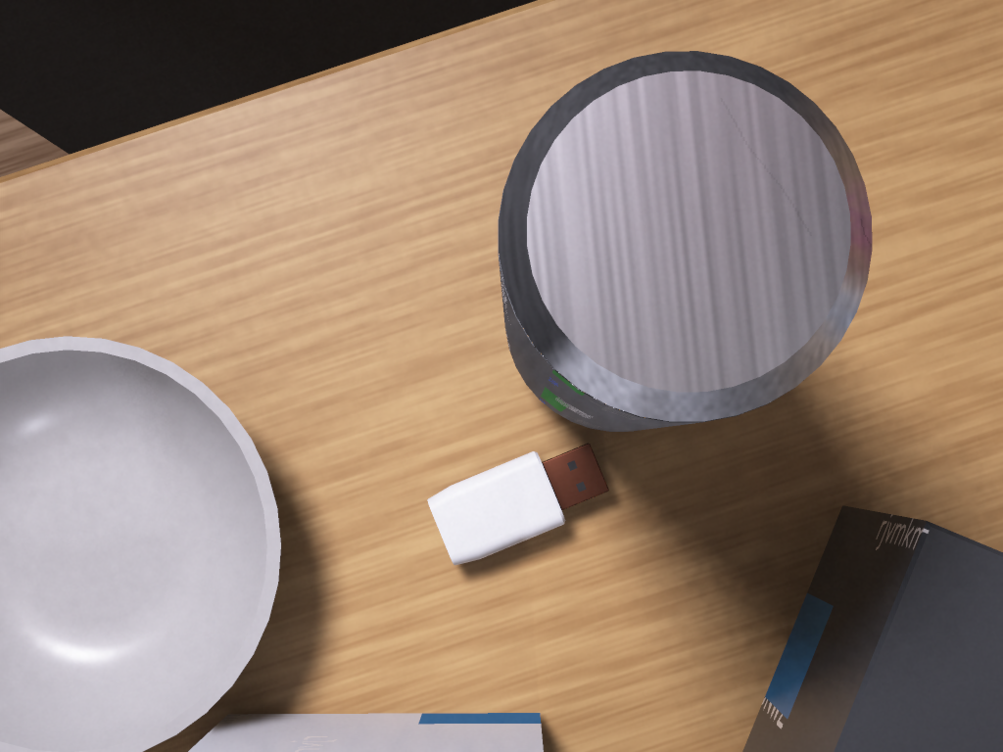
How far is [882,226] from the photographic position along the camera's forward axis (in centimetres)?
32.2

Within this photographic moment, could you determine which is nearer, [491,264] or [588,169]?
[588,169]

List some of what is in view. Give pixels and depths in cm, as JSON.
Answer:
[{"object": "bowl", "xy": [123, 547], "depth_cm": 31.6}]

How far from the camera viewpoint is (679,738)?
0.317m

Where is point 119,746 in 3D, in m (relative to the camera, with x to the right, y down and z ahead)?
(-0.082, 0.080, 0.292)

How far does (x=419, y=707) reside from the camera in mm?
318

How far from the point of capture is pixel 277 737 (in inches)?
11.46

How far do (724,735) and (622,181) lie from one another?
17.3cm

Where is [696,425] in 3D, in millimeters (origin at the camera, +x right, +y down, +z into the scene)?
(46, 12, 320)

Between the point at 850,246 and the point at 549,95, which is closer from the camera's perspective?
the point at 850,246

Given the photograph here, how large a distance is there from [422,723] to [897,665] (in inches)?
4.30

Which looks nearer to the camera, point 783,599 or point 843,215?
point 843,215

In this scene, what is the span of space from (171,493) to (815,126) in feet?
0.612

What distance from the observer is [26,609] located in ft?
1.036

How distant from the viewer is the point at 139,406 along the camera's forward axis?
0.312 metres

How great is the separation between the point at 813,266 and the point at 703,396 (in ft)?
0.077

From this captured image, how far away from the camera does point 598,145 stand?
189 millimetres

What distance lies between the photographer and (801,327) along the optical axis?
7.36 inches
